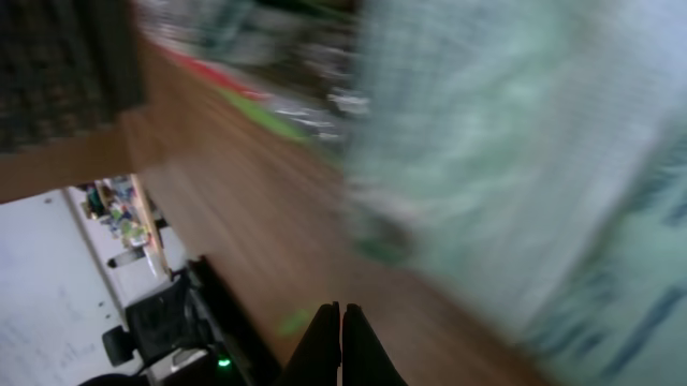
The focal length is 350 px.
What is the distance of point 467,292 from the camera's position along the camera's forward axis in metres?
0.101

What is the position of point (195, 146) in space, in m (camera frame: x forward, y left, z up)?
(0.277, 0.115, 0.036)

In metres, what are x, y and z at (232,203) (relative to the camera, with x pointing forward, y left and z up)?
(0.249, 0.077, -0.008)

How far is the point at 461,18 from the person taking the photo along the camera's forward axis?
7.5cm

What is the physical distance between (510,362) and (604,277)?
1.62 inches

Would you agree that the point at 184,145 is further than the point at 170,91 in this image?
Yes

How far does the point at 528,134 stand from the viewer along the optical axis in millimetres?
72

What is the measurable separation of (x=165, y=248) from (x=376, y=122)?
228.3 centimetres

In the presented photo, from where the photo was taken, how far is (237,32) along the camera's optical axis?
0.338 feet

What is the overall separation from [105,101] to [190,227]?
16.0cm

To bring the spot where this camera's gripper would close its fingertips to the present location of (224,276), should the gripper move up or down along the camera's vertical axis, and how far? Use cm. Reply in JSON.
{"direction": "down", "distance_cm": 5.0}

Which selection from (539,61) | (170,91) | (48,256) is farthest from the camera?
(48,256)

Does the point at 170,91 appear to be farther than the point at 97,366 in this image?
No

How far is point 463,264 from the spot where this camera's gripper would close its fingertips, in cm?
3.8

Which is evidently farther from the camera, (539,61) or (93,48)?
(93,48)

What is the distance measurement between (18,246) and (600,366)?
2788 millimetres

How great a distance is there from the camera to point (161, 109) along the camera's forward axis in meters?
0.329

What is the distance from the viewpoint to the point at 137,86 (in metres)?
0.365

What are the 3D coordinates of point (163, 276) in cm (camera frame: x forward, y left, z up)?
(262.4, 133.7, -63.9)

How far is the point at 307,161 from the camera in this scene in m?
0.147

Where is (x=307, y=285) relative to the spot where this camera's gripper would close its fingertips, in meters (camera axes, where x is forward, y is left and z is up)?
(0.097, 0.018, -0.017)

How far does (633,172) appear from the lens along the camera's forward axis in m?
0.061

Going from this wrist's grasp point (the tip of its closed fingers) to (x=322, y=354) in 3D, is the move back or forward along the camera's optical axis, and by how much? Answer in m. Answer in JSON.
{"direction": "back", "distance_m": 0.030}

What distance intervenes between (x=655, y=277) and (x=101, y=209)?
2.400m

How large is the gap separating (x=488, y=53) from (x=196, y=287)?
37.4 centimetres

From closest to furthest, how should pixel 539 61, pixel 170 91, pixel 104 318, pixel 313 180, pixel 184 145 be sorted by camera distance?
pixel 539 61, pixel 313 180, pixel 170 91, pixel 184 145, pixel 104 318

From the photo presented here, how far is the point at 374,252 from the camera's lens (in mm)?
131
